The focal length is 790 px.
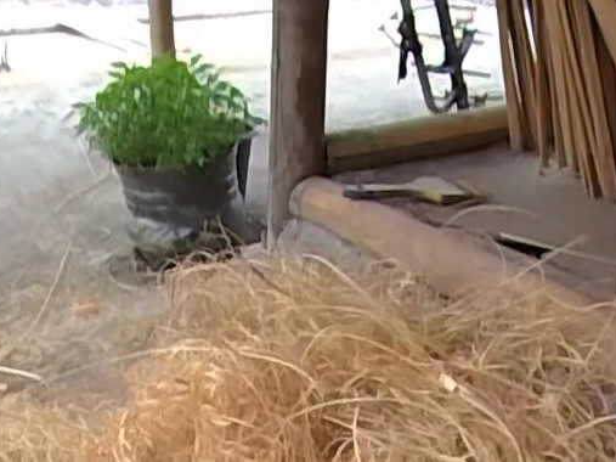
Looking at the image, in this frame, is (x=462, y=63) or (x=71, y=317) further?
(x=462, y=63)

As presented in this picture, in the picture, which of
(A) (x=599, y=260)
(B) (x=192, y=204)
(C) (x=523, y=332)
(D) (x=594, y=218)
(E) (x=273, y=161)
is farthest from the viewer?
(B) (x=192, y=204)

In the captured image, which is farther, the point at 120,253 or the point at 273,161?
the point at 120,253

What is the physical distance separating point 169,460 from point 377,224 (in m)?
0.457

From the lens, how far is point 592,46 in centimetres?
132.9

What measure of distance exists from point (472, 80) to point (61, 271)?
3.030 ft

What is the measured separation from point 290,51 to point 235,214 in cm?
50.2

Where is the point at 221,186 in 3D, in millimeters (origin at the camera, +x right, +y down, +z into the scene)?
(-165, -85, 1502)

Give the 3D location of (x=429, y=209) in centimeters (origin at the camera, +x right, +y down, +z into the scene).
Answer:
(18.4, -3.2, 118.6)

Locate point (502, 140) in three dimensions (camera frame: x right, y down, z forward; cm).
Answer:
(36.7, -17.1, 148.0)

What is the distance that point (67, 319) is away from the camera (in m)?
1.332

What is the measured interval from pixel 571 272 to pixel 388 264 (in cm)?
23.3

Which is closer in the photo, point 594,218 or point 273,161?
point 594,218

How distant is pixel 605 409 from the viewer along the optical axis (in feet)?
2.617

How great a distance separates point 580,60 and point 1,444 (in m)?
1.081

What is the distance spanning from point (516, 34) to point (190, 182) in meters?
0.837

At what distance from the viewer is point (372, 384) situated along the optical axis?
2.804 feet

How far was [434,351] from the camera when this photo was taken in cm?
87.6

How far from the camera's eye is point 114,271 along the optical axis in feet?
4.938

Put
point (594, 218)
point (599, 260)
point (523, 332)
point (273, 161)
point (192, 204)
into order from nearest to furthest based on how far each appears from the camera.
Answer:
point (523, 332)
point (599, 260)
point (594, 218)
point (273, 161)
point (192, 204)

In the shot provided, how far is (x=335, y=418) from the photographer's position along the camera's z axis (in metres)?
0.865

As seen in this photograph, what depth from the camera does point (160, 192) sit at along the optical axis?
4.618 ft

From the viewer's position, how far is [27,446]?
833 mm
